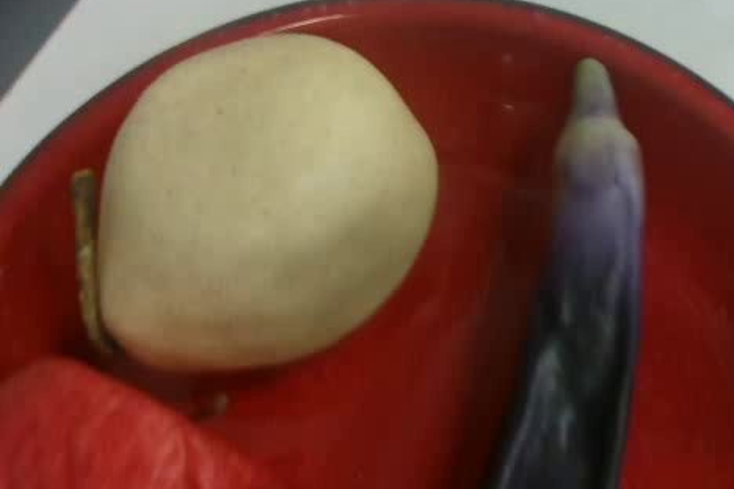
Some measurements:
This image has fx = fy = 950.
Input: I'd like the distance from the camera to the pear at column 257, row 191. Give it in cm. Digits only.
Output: 21.0
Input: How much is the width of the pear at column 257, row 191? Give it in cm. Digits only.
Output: 8.6
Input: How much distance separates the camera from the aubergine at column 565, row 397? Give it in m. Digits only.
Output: 0.236
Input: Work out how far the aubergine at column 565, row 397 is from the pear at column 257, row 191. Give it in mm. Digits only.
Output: 87
